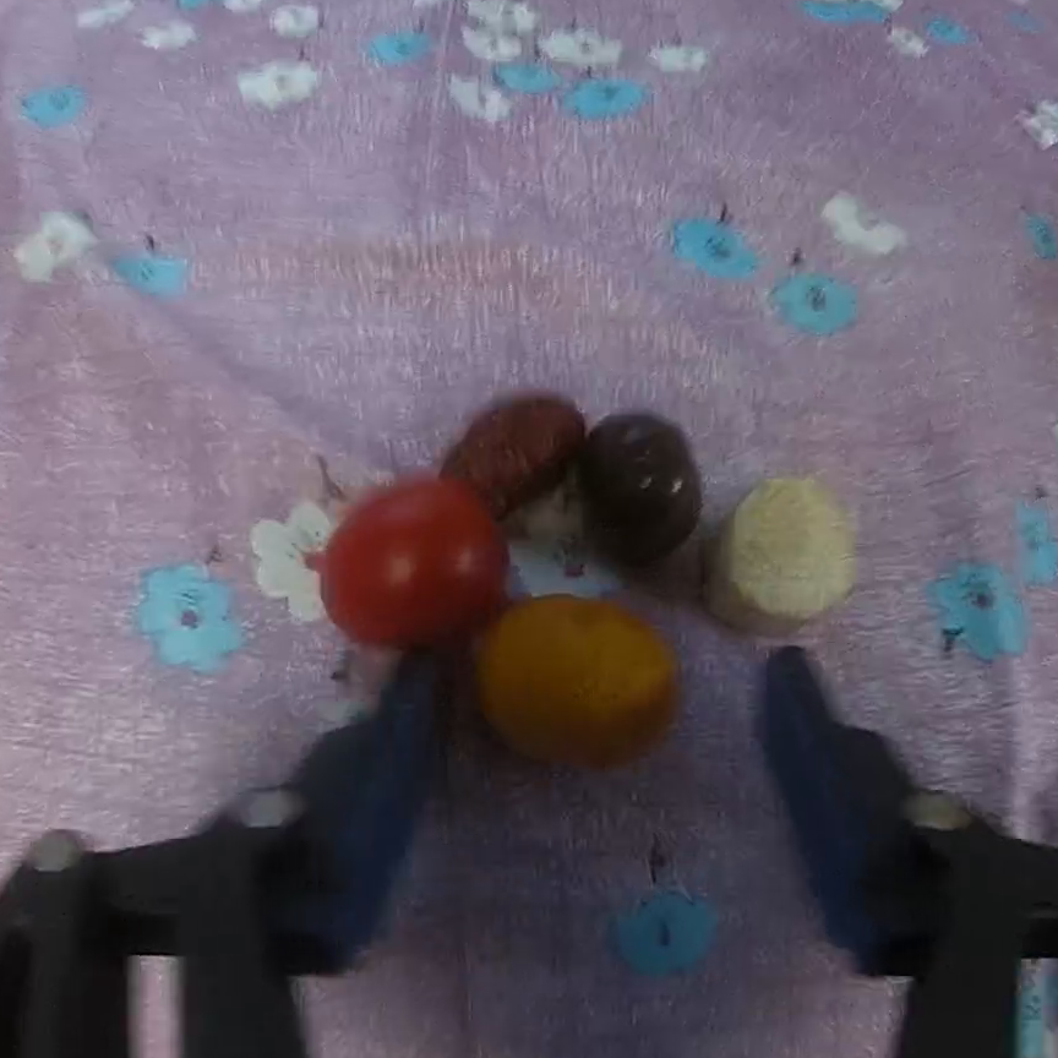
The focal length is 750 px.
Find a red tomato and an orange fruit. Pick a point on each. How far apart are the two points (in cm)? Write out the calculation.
Red tomato: at (415, 566), depth ≈ 11.2 cm
Orange fruit: at (572, 676), depth ≈ 10.7 cm
Gap across the image ≈ 2.9 cm
Depth gap = 11.2 − 10.7 = 0.5 cm
Total distance = √(gap across the image² + depth gap²) = √(2.9² + 0.5²) = 2.9 cm
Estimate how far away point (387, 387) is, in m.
0.153
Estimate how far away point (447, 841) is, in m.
0.117
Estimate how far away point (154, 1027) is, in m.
0.089
